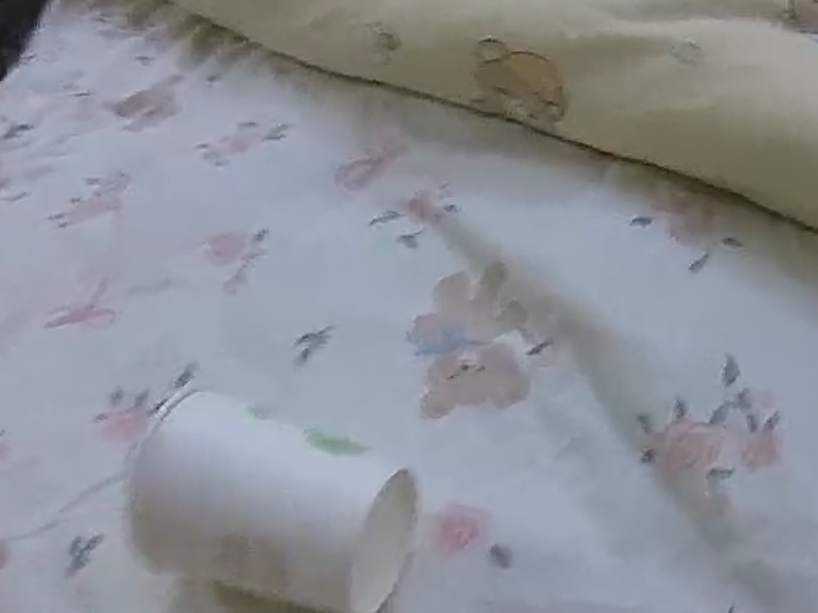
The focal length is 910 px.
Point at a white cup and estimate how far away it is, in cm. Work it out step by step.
Position in the image: (242, 500)
Edges: (246, 589), (292, 428)
Size in pixels = √((292 - 246)² + (589 - 428)²) = 167 px
True size ≈ 5.5 cm
Depth = focal length · true size / size in pixels = 910 · 5.5 / 167 = 30.0 cm
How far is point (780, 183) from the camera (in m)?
0.33
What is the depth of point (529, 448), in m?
0.33
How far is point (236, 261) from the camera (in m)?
0.44
